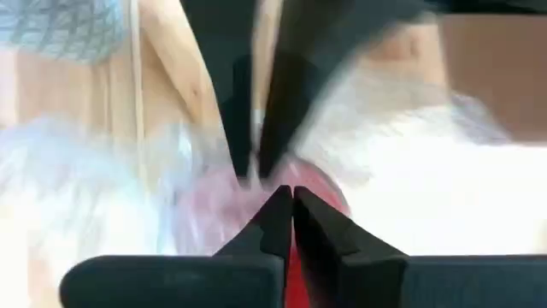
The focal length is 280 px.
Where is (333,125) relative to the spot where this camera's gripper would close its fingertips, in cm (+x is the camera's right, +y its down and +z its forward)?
(3.8, -4.2, 11.4)

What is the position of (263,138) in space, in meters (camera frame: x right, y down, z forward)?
(-0.003, -0.006, 0.099)

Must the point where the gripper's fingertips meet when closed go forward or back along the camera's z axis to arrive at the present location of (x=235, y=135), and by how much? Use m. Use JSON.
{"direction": "back", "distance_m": 0.022}

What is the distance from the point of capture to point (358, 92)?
0.735 ft

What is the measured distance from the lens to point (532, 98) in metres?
0.24

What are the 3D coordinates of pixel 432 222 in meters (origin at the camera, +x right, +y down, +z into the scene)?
(0.137, 0.058, 0.238)

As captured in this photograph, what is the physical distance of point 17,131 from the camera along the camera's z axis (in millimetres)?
193

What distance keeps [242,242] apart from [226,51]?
0.153 feet

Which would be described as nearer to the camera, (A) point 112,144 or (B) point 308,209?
(B) point 308,209

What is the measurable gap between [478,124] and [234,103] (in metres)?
0.25

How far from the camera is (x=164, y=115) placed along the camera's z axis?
20.5cm

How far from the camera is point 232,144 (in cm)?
8.9

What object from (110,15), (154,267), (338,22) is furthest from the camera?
(110,15)

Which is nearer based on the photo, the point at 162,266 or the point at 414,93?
the point at 162,266

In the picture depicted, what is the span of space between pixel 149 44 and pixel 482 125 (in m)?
0.28

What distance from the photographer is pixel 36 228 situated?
0.20 meters

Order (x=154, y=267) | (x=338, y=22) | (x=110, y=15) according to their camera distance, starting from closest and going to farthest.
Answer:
(x=154, y=267)
(x=338, y=22)
(x=110, y=15)

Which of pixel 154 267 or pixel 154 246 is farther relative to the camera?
pixel 154 246

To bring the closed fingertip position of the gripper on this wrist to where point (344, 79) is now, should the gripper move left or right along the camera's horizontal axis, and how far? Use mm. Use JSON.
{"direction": "right", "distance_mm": 47}

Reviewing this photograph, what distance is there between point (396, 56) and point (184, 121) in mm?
178

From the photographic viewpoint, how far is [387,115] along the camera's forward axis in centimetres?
22.8

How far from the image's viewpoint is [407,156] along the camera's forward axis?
23.2cm

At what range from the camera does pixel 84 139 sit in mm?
199

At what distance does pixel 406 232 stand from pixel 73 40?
0.30 m

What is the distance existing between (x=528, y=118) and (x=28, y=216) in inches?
16.27

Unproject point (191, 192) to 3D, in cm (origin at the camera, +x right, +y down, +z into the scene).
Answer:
(-6.2, 2.9, 21.0)

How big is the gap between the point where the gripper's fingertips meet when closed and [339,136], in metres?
0.13
